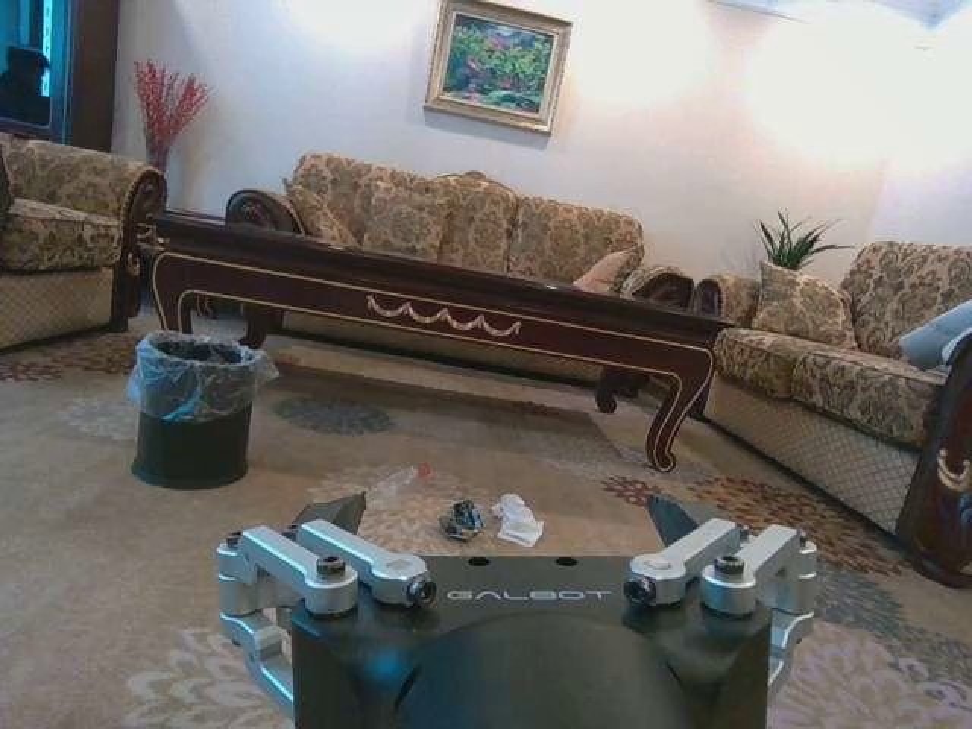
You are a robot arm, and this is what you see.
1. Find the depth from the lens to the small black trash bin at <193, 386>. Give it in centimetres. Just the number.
114.8
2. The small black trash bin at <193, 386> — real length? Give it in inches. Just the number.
13.1
